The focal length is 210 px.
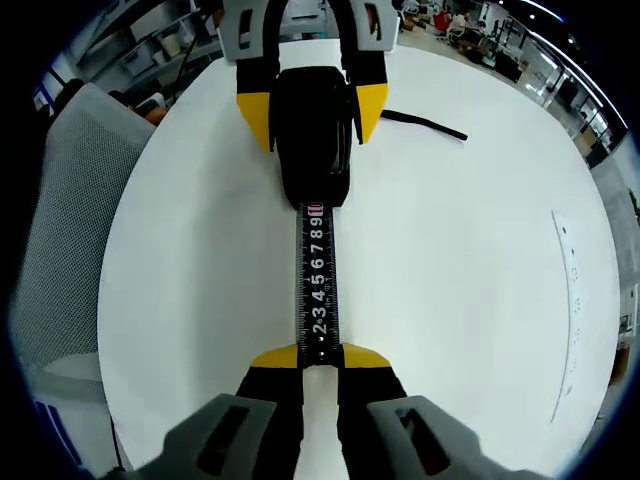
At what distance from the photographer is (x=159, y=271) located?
146mm

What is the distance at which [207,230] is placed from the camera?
155 mm

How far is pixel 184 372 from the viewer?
119 millimetres

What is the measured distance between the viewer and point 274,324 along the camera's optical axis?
131mm

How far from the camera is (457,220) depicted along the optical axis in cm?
14.9

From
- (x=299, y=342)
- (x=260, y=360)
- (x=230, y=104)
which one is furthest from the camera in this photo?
(x=230, y=104)

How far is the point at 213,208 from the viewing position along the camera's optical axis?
161 mm

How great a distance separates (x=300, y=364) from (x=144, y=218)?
212 mm

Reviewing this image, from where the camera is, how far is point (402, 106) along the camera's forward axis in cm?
19.8

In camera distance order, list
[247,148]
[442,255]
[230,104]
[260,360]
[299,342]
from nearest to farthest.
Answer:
[260,360] < [299,342] < [442,255] < [247,148] < [230,104]

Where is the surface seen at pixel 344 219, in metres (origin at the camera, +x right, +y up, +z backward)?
(0.017, 0.021, -0.152)

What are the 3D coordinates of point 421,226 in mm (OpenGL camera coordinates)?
(76, 16, -149)

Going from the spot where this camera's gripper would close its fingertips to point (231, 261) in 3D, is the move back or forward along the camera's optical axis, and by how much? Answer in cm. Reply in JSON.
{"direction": "forward", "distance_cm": 2.1}

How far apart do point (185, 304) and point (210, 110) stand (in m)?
0.25

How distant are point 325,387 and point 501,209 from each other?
8.74 inches

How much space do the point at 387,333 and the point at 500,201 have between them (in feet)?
0.58

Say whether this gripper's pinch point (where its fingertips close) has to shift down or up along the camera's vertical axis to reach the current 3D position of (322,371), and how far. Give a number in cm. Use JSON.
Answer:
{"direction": "down", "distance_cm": 1.8}

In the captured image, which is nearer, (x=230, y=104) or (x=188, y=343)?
(x=188, y=343)

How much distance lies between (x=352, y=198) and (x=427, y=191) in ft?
0.22

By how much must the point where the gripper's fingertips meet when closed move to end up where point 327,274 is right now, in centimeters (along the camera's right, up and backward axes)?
(-0.1, 4.6, 0.0)

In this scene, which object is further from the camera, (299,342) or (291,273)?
(291,273)

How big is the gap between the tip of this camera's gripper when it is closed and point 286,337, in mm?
27

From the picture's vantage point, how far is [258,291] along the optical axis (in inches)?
5.46

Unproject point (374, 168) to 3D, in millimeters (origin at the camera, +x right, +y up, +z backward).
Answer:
(45, 67, -167)

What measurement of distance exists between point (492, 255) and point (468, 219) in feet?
0.13

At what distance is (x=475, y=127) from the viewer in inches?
7.50

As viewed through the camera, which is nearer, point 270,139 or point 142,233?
point 270,139
